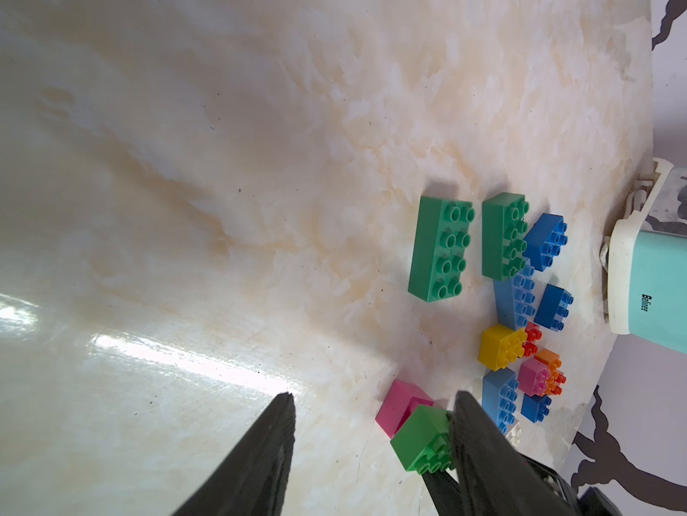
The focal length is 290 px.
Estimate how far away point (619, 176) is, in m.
0.42
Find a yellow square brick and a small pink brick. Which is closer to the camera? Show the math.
Yellow square brick: pixel (501, 346), depth: about 26.8 cm
Small pink brick: pixel (533, 376), depth: about 34.5 cm
Comparison: 26.8 < 34.5
Closer: yellow square brick
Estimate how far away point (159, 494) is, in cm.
13.1
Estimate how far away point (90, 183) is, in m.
0.10
